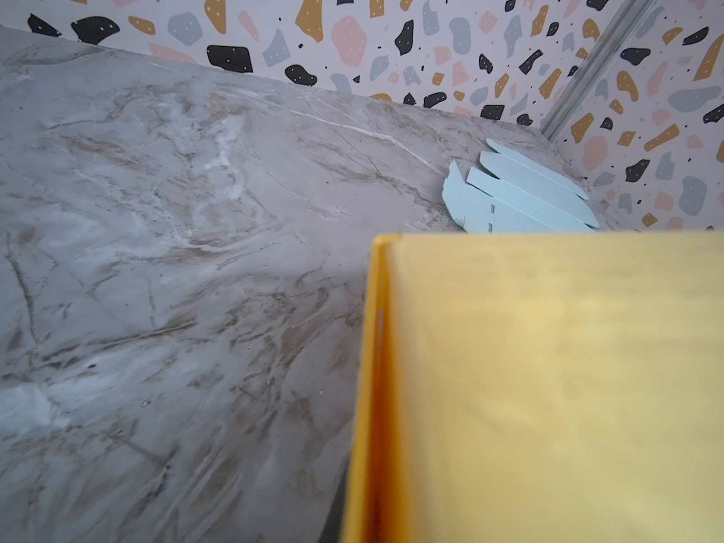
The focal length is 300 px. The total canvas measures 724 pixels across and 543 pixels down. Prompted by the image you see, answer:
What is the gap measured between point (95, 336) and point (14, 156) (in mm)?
180

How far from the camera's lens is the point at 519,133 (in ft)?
2.06

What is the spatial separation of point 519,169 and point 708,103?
0.32 meters

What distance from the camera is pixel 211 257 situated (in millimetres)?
255

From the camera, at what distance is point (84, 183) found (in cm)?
26.7

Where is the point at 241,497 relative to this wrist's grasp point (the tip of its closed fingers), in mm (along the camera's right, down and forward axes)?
(-70, 62, 77)

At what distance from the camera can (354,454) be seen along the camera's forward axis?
0.09 meters

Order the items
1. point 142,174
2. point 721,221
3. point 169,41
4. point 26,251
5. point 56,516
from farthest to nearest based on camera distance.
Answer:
1. point 721,221
2. point 169,41
3. point 142,174
4. point 26,251
5. point 56,516

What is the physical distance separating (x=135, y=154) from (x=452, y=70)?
1.679 feet

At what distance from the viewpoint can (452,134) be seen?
53.0cm

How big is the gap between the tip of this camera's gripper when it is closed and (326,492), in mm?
113

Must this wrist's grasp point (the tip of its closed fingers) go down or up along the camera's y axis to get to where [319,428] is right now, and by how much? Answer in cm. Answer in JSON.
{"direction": "down", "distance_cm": 4.2}

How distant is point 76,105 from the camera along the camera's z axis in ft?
1.05

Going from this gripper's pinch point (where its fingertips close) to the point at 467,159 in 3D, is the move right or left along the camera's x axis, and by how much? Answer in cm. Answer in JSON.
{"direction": "right", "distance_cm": 16.7}

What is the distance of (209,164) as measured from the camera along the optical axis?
32.0 cm

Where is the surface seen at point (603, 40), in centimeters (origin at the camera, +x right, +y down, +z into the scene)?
(47.1, -41.8, 59.0)

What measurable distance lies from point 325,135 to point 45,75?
282 millimetres

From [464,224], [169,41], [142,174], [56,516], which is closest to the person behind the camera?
[56,516]

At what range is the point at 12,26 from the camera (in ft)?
1.26

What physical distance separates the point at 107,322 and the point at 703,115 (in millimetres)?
826

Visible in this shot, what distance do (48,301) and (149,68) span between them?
31.2 centimetres

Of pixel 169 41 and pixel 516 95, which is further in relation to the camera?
pixel 516 95

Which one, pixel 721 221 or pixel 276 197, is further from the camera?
pixel 721 221

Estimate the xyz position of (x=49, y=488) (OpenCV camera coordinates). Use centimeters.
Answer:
(-15.2, 9.9, 15.3)

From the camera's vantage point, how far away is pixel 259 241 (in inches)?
10.92

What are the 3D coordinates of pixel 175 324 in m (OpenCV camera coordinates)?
(-0.127, 0.035, 0.216)

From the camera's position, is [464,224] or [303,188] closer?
[303,188]
